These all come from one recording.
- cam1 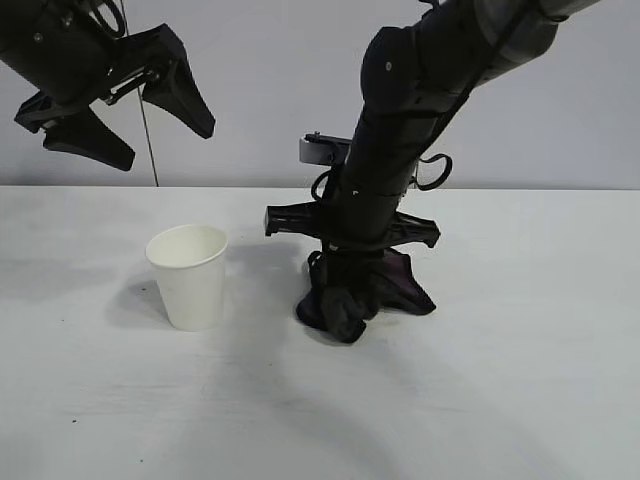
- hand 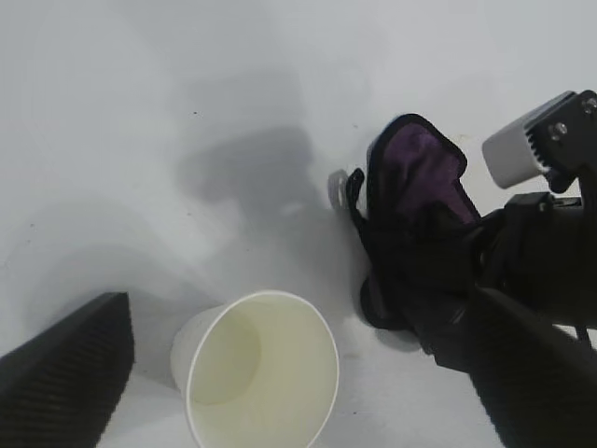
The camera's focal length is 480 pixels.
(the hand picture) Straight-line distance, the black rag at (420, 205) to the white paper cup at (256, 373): 0.145 m.
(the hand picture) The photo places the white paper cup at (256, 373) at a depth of 0.280 m.
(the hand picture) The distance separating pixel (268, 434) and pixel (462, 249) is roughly 0.135 m.
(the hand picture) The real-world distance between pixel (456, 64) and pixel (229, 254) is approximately 0.247 m.
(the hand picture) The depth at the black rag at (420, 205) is 0.311 m.
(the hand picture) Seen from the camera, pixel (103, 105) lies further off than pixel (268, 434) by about 0.038 m.
